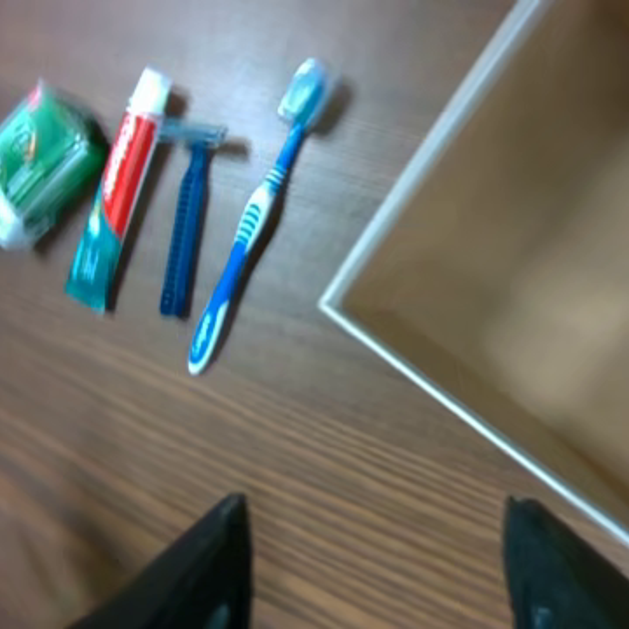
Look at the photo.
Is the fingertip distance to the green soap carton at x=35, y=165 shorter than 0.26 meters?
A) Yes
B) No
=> B
